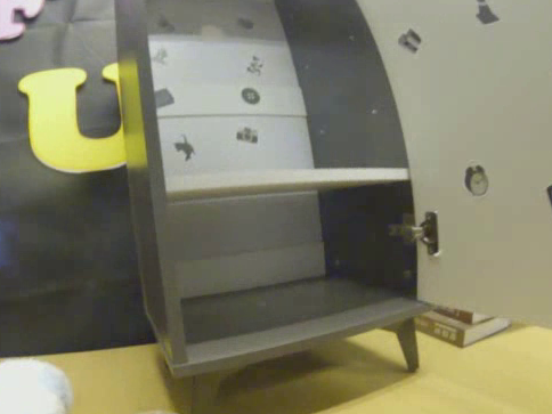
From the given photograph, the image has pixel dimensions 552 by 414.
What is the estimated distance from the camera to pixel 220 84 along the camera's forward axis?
2.333 feet

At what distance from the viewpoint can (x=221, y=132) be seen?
2.294ft

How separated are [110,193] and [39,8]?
701mm

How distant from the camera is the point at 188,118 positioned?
674 mm

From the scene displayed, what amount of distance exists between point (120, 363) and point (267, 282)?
35.2 cm

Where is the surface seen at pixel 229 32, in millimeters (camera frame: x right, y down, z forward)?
(-76, -452, 741)

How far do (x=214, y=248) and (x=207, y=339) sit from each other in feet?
0.863

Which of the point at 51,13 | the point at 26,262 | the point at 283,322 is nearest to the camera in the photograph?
the point at 283,322

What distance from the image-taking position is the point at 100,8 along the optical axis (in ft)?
2.723

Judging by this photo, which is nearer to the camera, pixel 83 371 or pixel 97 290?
pixel 83 371

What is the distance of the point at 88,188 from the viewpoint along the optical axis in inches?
28.74

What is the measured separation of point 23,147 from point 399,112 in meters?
0.763

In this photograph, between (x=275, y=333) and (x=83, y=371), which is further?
(x=83, y=371)

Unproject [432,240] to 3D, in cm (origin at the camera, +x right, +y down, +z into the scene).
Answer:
(22.0, 4.3, 47.2)

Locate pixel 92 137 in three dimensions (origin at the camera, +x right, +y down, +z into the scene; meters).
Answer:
(-0.406, -0.195, 0.749)

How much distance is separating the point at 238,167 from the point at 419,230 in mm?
372

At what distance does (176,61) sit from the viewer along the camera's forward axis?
67.9 centimetres

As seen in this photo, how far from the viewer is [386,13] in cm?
48.4

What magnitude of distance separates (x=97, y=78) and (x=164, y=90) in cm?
26.3

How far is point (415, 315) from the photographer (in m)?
0.471

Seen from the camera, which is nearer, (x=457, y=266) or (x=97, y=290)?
(x=457, y=266)

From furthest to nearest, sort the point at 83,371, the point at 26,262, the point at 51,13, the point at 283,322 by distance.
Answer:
the point at 51,13 → the point at 26,262 → the point at 83,371 → the point at 283,322

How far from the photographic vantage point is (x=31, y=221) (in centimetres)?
66.3
